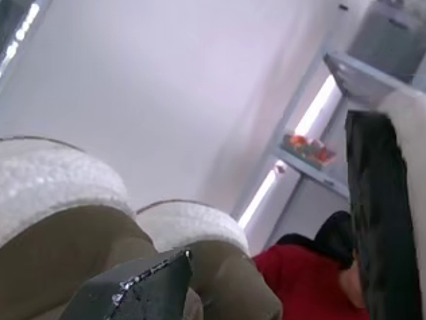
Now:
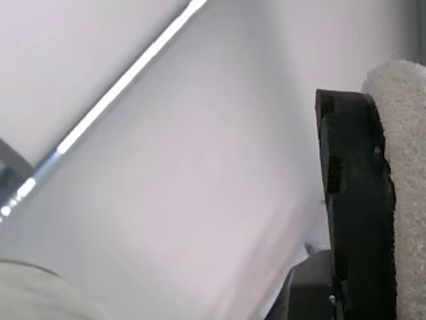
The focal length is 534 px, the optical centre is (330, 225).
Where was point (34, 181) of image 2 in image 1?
[38, 6]
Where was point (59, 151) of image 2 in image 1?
out of view
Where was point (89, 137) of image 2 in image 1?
out of view
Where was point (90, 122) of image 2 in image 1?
out of view
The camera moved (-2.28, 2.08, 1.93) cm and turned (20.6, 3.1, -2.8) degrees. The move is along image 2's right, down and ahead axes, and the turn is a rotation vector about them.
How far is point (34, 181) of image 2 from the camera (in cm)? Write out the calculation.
In image 1: (38, 6)
Lens distortion: too large to triangulate
Depth ≈ 98.6 cm
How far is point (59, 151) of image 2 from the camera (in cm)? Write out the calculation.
In image 1: out of view, so can't triangulate
Depth ≈ 100.9 cm
